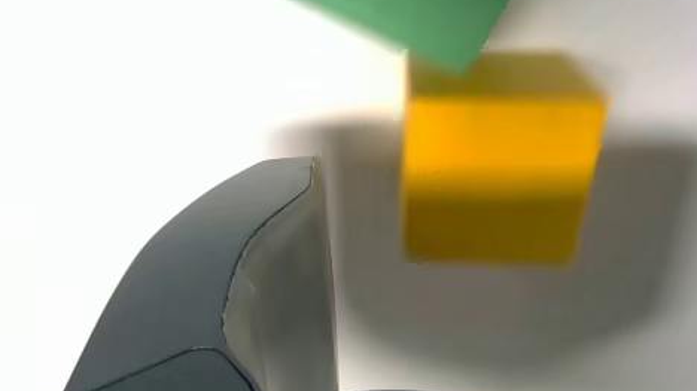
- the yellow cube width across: 40 millimeters.
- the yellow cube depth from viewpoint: 124 millimeters.
